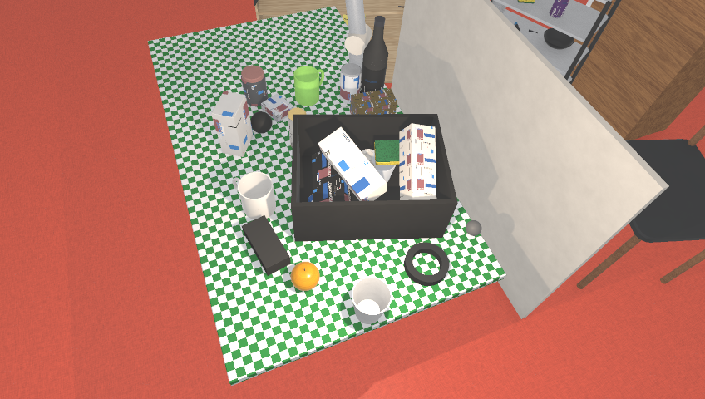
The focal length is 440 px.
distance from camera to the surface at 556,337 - 1.75 m
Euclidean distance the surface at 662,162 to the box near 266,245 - 1.52 m
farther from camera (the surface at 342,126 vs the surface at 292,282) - the surface at 342,126
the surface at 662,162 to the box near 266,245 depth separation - 0.56 m
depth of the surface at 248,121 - 1.31 m
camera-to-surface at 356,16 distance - 1.32 m
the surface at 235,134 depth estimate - 1.25 m
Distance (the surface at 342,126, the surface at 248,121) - 0.29 m
